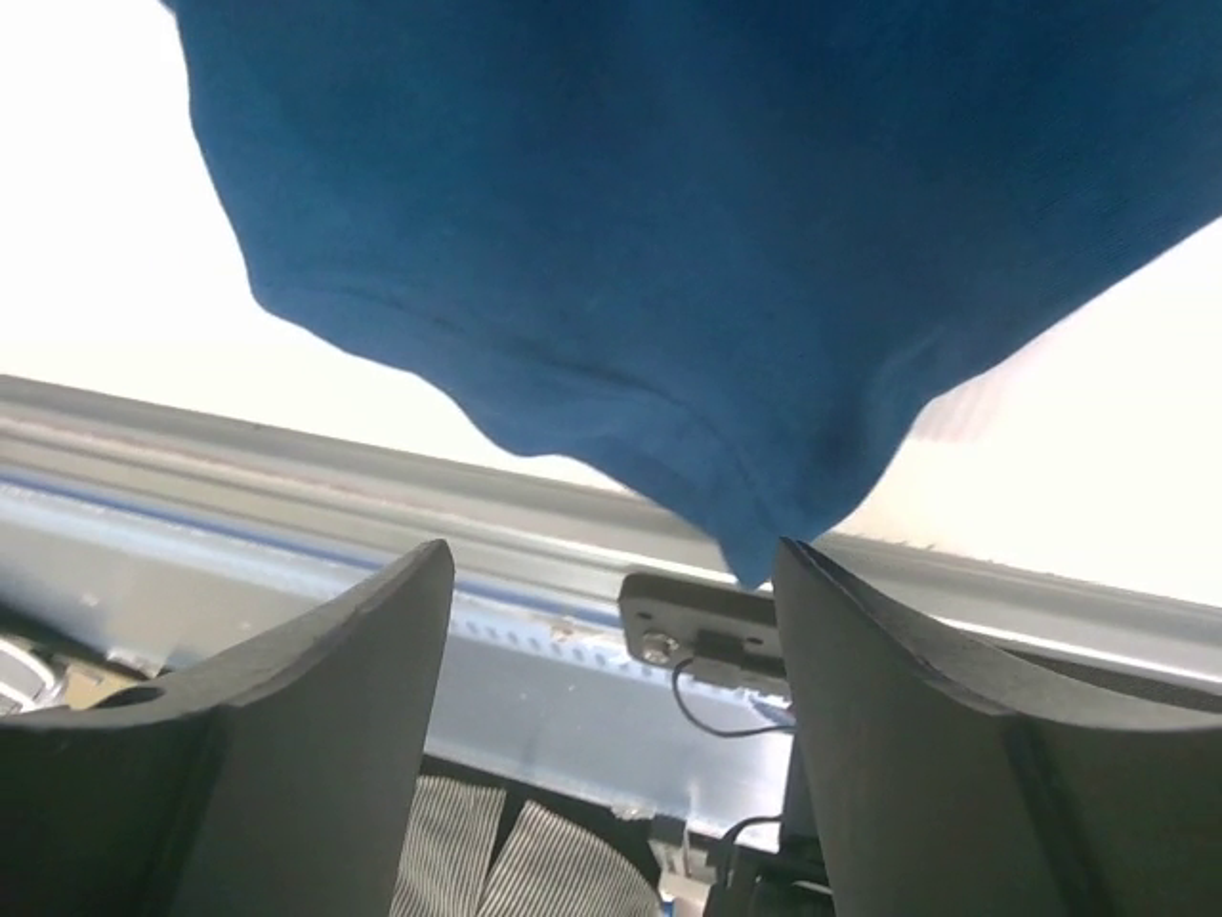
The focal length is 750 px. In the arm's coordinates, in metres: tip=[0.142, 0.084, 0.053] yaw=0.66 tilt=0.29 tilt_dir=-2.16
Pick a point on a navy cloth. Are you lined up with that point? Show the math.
Navy cloth: at (690, 239)
Spot straight below the gripper: (659, 396)
Error right in the image: about 0.004 m
Error up in the image: about 0.045 m
Image right, in the arm's axes = (cos(yaw), sin(yaw)) = (cos(0.66), sin(0.66)) = (0.790, 0.613)
Image up, in the arm's axes = (-sin(yaw), cos(yaw)) = (-0.613, 0.790)
Move = error right * image right + error up * image up = 0.004 * (0.790, 0.613) + 0.045 * (-0.613, 0.790) = (-0.024, 0.038) m
Goal = tip + move = (0.142, 0.084) + (-0.024, 0.038) = (0.118, 0.122) m
Distance to move = sqrt((-0.024)^2 + 0.038^2) = 0.045 m
Lined up (within 0.02 m)? 0.045 >= 0.02, so no
